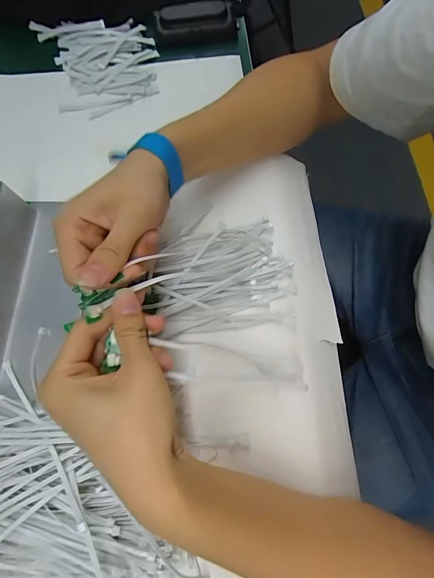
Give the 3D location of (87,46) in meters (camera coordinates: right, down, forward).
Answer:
(-0.167, -0.313, 0.426)

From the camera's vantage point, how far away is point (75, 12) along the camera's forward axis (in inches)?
17.97

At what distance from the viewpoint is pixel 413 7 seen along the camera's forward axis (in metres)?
0.249

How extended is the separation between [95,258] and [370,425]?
0.423 metres

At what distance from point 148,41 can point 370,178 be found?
412mm

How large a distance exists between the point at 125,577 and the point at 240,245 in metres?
0.282

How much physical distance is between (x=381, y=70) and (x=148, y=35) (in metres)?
0.316

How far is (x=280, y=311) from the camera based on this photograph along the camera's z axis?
0.312m

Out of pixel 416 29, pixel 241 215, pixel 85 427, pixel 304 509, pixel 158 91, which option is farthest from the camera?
pixel 158 91

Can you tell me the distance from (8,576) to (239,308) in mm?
275

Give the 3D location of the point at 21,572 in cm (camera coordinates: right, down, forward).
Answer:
(-14.7, 21.5, 25.2)

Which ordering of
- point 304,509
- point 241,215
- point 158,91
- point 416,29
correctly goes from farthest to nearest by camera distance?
point 158,91 → point 241,215 → point 416,29 → point 304,509

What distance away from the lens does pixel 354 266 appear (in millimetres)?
490

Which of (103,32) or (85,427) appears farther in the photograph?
(103,32)

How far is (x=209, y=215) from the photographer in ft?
1.135

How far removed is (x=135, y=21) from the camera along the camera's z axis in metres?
0.435

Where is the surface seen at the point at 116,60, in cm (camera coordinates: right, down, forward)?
(-12.7, -29.0, 41.8)

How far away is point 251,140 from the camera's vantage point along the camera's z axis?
328mm

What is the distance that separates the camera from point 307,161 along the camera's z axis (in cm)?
57.0

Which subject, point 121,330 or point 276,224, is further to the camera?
point 276,224

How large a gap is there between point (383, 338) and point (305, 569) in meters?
0.342

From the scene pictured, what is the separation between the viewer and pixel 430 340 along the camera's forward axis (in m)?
0.335

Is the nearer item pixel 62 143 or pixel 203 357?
pixel 203 357
